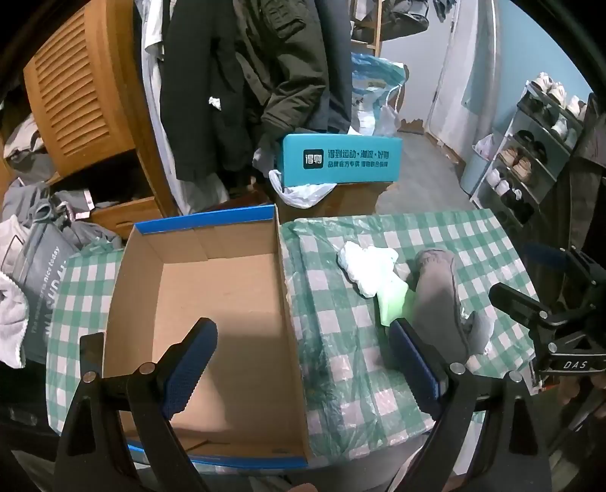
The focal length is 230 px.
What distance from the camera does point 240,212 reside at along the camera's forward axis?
0.301m

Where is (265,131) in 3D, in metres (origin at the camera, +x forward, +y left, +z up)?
(0.505, 0.088, 0.302)

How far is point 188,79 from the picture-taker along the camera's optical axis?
37.1 centimetres

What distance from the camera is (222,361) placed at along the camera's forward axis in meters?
0.289

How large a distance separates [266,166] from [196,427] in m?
0.648

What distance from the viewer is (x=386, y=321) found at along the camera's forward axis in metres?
0.322

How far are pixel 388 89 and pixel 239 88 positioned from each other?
376 mm

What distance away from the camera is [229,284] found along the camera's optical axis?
359 millimetres

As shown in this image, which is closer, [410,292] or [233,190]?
[410,292]

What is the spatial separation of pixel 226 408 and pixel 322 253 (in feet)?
0.943

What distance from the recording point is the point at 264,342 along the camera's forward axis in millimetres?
310

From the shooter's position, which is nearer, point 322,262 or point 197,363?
point 197,363

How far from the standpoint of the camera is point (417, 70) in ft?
3.731

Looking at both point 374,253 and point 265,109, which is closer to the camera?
point 374,253

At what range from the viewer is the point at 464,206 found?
3.637ft

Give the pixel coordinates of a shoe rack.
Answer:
[530,151]

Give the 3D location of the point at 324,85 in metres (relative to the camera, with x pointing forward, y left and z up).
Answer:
(0.419, -0.050, 0.381)

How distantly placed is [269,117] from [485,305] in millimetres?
641
